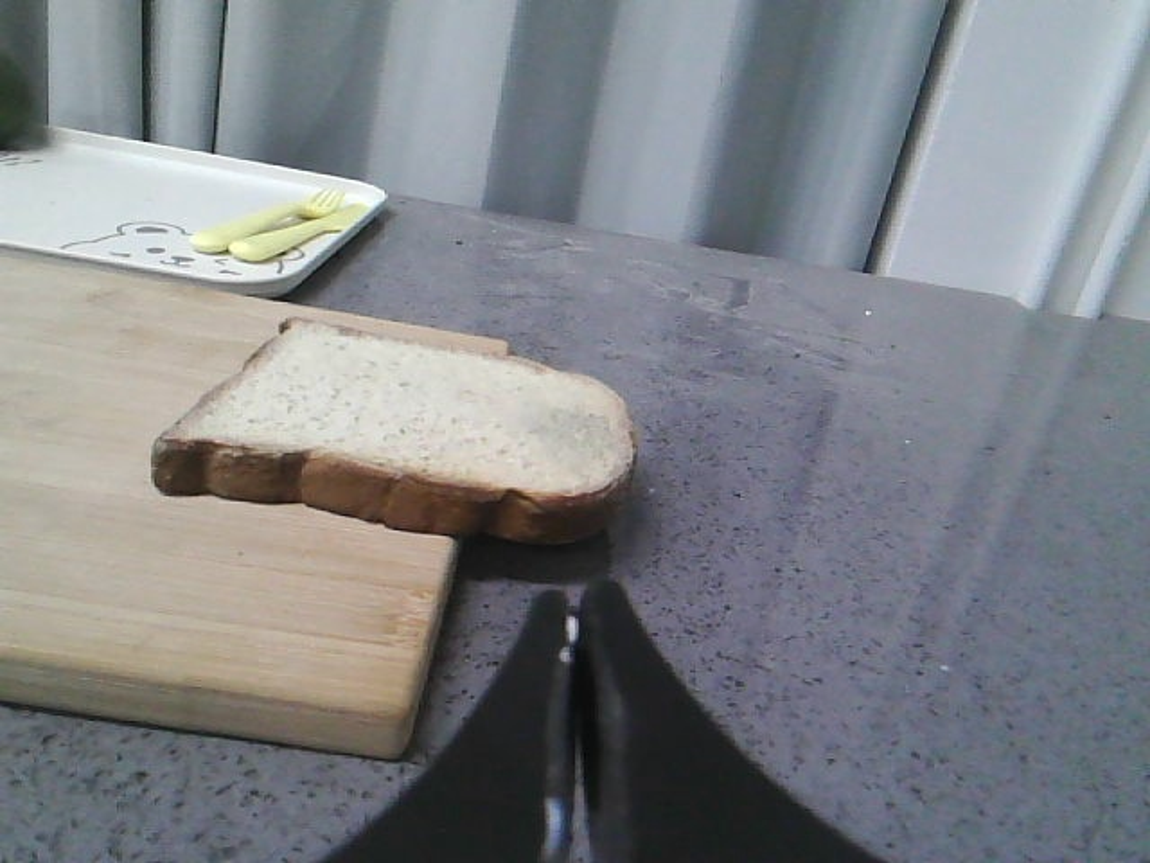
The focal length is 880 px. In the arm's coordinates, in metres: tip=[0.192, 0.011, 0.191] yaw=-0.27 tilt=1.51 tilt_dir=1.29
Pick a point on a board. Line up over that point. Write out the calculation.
Board: pixel (160, 594)
Where the gripper would land: below the image
Error right in the image ≈ -0.095 m
Error up in the image ≈ 0.086 m
Image right, in the arm's axes = (cos(yaw), sin(yaw)) = (cos(-0.27), sin(-0.27)) = (0.964, -0.267)
Image up, in the arm's axes = (-sin(yaw), cos(yaw)) = (0.267, 0.964)
Move = error right · image right + error up · image up = -0.095 · (0.964, -0.267) + 0.086 · (0.267, 0.964) = (-0.069, 0.108) m
Target = tip + move = (0.192, 0.011) + (-0.069, 0.108) = (0.123, 0.119) m
Distance to move = √((-0.069)² + 0.108²) = 0.128 m
Lined up before the move (within 0.02 m)? 0.128 ≥ 0.02, so no
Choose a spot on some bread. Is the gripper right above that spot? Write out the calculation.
Bread: pixel (408, 432)
Where the gripper would land: below the image
Error right in the image ≈ -0.048 m
Error up in the image ≈ 0.159 m
Image right, in the arm's axes = (cos(yaw), sin(yaw)) = (cos(-0.27), sin(-0.27)) = (0.964, -0.267)
Image up, in the arm's axes = (-sin(yaw), cos(yaw)) = (0.267, 0.964)
Move = error right · image right + error up · image up = -0.048 · (0.964, -0.267) + 0.159 · (0.267, 0.964) = (-0.004, 0.166) m
Target = tip + move = (0.192, 0.011) + (-0.004, 0.166) = (0.188, 0.177) m
Distance to move = √((-0.004)² + 0.166²) = 0.166 m
Lined up (within 0.02 m)? 0.166 ≥ 0.02, so no
